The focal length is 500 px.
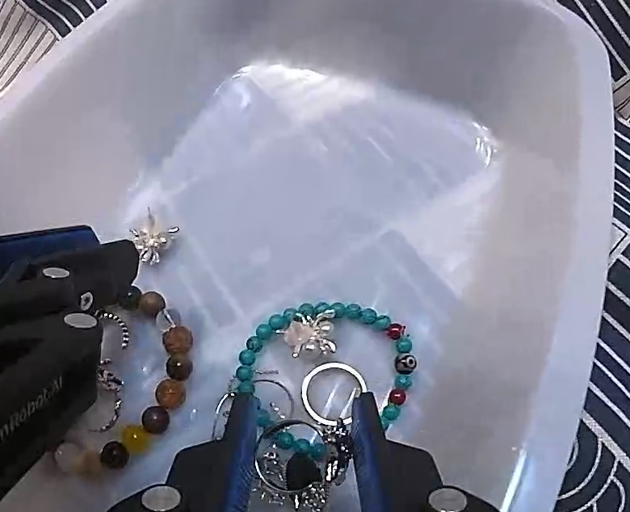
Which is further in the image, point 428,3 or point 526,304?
point 428,3

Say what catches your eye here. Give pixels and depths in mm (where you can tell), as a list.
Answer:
- gold ring [333, 385]
- turquoise bead bracelet [258, 339]
- brown bead bracelet [174, 379]
- silver flower earring [312, 337]: 178 mm
- white plastic tray [561, 81]: 173 mm

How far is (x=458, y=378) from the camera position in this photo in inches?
6.41

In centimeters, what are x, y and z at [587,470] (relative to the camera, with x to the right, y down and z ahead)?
(8.8, 6.7, 13.1)

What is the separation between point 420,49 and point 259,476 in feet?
0.664

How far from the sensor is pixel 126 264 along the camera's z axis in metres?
0.154

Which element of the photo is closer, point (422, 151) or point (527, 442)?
point (527, 442)

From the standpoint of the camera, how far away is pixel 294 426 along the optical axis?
16.1cm

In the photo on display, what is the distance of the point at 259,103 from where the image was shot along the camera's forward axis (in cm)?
24.6

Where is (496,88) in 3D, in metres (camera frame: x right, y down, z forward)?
(0.087, -0.080, 0.218)

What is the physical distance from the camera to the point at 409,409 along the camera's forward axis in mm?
163

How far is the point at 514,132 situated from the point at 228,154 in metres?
0.135

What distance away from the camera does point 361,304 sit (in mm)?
186

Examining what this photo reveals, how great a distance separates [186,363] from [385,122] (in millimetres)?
147

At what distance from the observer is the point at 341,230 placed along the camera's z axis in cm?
20.4

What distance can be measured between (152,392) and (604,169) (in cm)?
16.9

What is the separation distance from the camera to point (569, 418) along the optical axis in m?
0.094

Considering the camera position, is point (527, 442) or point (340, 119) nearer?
point (527, 442)
